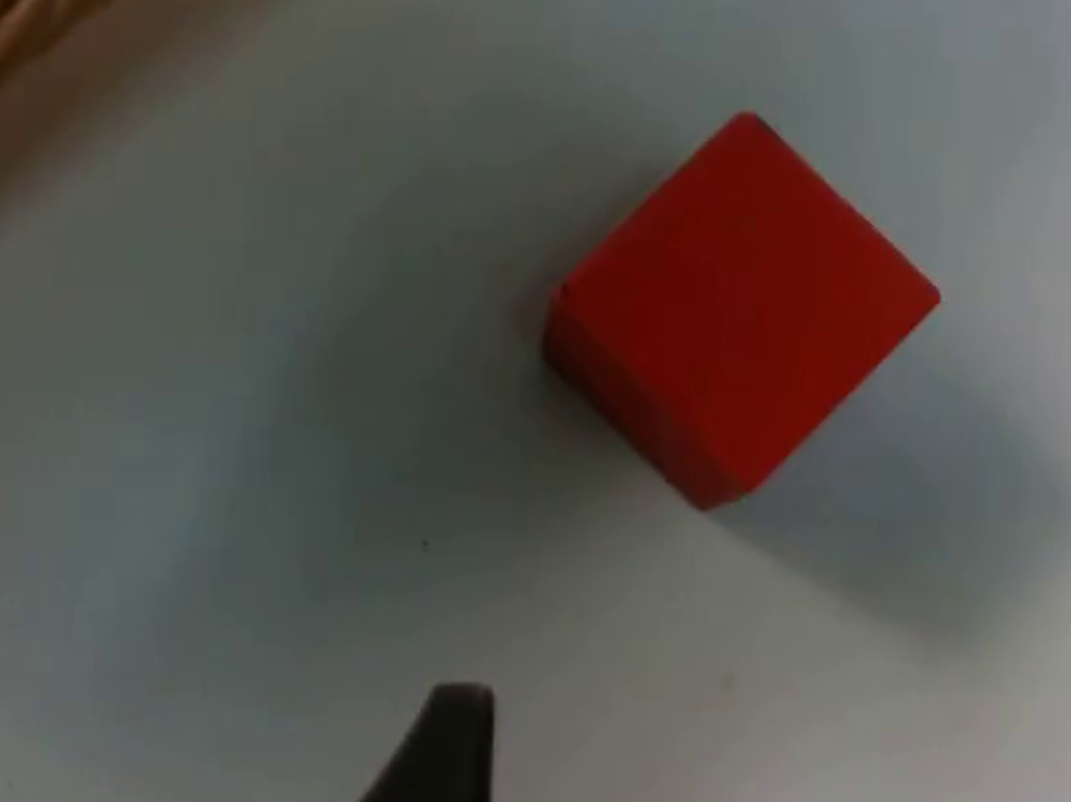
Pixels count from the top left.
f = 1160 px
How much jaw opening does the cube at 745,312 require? 6.1 cm
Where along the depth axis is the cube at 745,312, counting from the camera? 19.5 cm
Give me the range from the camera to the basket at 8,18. 22.8 cm
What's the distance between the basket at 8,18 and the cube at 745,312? 15.4 cm
